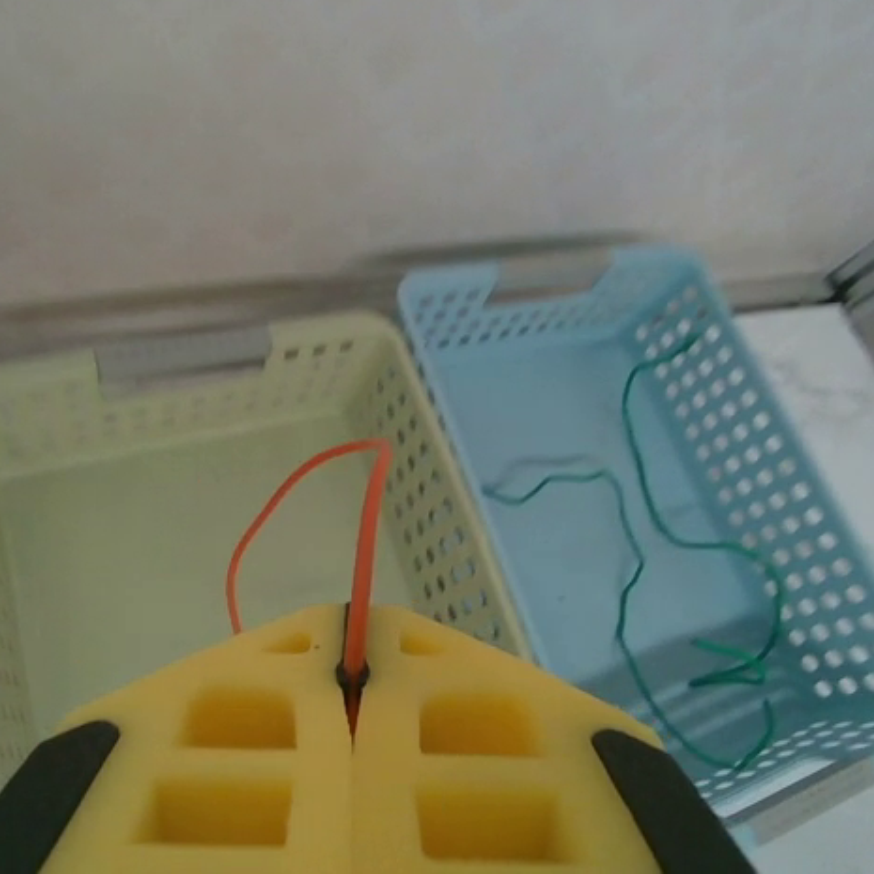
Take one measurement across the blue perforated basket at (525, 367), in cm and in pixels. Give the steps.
Physical size ≈ 29.0 cm
Opposite edges: (517, 271), (815, 813)
Apparent size = sqrt((815 - 517)^2 + (813 - 271)^2) = 619 px
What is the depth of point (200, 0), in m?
0.24
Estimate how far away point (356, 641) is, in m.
0.08
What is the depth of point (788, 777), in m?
0.34
